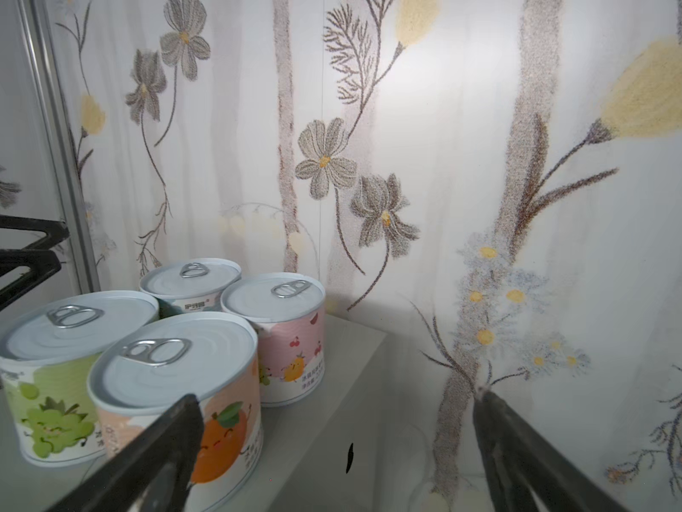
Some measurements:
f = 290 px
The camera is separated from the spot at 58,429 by 152 mm.
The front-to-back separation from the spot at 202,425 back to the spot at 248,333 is 68 mm.
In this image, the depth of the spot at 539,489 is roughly 66 mm.
